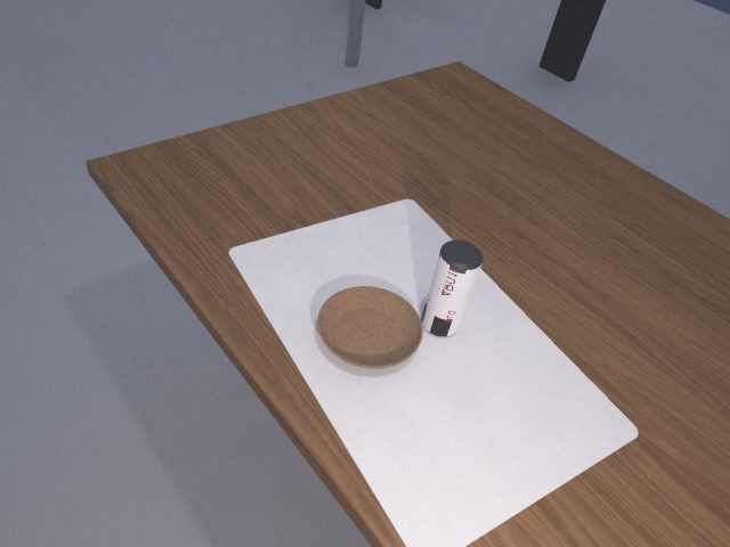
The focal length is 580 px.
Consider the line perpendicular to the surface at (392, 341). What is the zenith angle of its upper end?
About 0 deg
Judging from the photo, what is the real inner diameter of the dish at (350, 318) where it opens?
About 0.13 m
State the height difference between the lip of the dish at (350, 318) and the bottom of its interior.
About 0.02 m
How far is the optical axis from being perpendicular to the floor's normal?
About 44 deg
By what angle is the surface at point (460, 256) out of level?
About 1 deg
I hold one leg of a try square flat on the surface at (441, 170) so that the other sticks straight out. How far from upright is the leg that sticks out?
About 0 deg
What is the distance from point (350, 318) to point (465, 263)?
About 0.18 m
